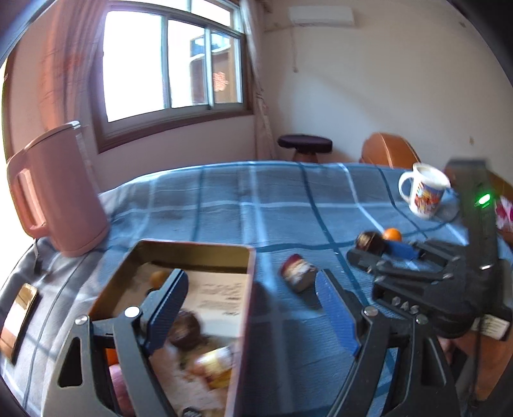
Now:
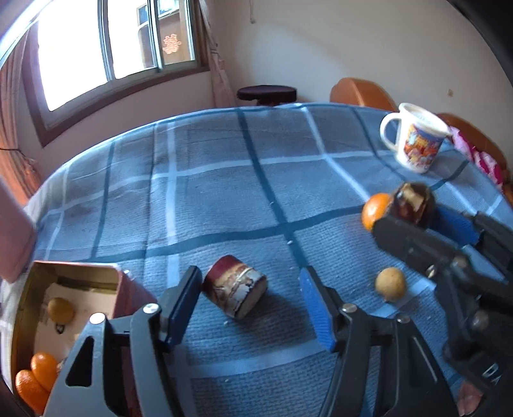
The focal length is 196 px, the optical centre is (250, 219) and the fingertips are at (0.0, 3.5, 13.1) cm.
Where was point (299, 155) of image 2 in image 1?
[341, 203]
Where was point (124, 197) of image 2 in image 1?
[218, 213]
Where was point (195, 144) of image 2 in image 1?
[271, 186]
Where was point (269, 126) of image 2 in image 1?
[321, 180]
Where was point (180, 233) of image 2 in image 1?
[269, 240]
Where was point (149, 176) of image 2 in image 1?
[238, 203]
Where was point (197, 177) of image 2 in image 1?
[275, 209]
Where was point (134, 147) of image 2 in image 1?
[223, 178]
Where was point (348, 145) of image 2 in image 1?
[374, 198]
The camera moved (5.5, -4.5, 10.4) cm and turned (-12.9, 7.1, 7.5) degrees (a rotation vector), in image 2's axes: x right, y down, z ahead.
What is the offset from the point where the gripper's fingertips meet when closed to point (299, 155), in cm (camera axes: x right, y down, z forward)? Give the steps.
In image 1: (341, 203)
Lens distortion: too large to triangulate
Depth by eye ≈ 25.1 cm
Right of the camera ≈ 6.7 cm
Down from the camera ≈ -8.7 cm
Offset = (right, down, depth) − fingertips = (6.7, -8.7, 25.1) − (0.0, 3.5, 13.1) = (6.7, -12.2, 12.0) cm
If I closed now, would that point be between the fingertips? no
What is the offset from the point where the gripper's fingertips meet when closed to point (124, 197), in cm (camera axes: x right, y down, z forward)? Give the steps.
In image 1: (218, 213)
Lens distortion: too large to triangulate
Depth by eye ≈ 20.4 cm
Right of the camera ≈ -15.5 cm
Down from the camera ≈ -2.7 cm
Offset = (right, down, depth) − fingertips = (-15.5, -2.7, 20.4) − (0.0, 3.5, 13.1) = (-15.5, -6.2, 7.3) cm
If I closed now, would that point be between the fingertips? no
